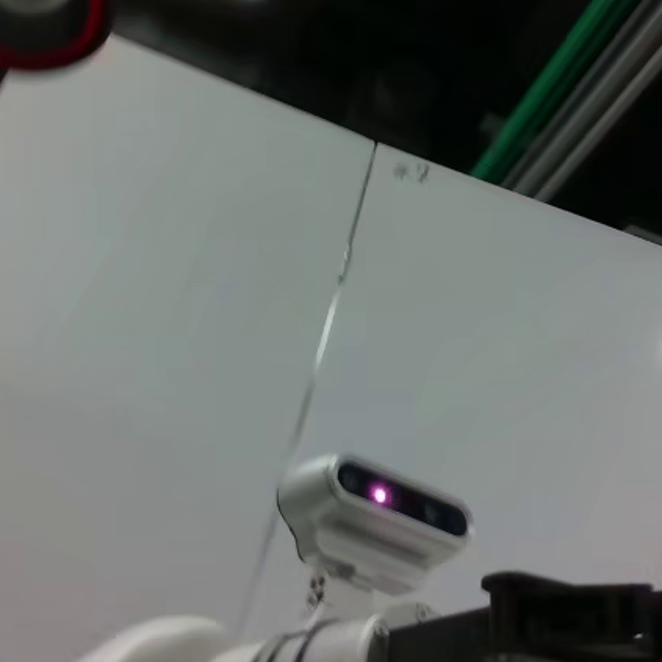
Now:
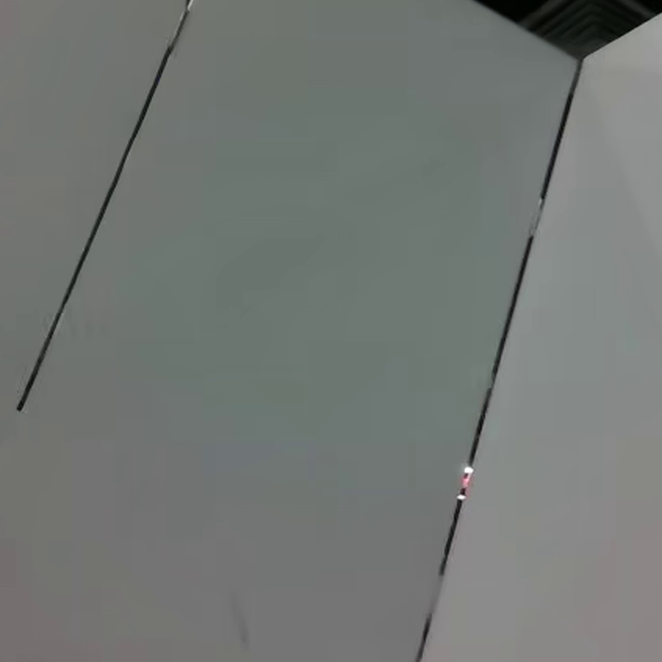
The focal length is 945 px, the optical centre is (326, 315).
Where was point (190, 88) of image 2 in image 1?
[361, 306]
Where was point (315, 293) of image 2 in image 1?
[497, 470]
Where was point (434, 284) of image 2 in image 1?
[603, 453]
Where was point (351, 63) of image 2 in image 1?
[489, 273]
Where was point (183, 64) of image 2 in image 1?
[354, 288]
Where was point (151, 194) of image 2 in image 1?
[342, 396]
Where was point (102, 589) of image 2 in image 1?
out of view
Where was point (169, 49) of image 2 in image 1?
[341, 278]
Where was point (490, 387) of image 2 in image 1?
out of view
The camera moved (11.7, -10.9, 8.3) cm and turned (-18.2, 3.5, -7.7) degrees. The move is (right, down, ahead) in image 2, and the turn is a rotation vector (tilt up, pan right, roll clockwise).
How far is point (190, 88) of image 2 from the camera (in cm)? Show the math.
In image 1: (361, 306)
Lens distortion: small
With the camera's turn undone = (361, 306) rotated by (18.2, -3.5, 7.7) degrees = (325, -4)
Parallax in x = 325 - 190 = 135 px
Pixels from centre = 325 - 326 = -1 px
Depth = (focal length * move right - pixels from centre * move ahead) / parallax = (945 * 11.7 - (-1) * 8.3) / 135 = (11056.5 - (-8.3)) / 135 = 11064.8 / 135 = 82.0 cm
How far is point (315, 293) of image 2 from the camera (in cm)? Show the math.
In image 1: (497, 470)
Lens distortion: small
With the camera's turn undone = (497, 470) rotated by (18.2, -3.5, 7.7) degrees = (435, 186)
Parallax in x = 435 - 315 = 120 px
Pixels from centre = 435 - 326 = 109 px
Depth = (focal length * move right - pixels from centre * move ahead) / parallax = (945 * 11.7 - 109 * 8.3) / 120 = (11056.5 - 904.7) / 120 = 10151.8 / 120 = 84.6 cm
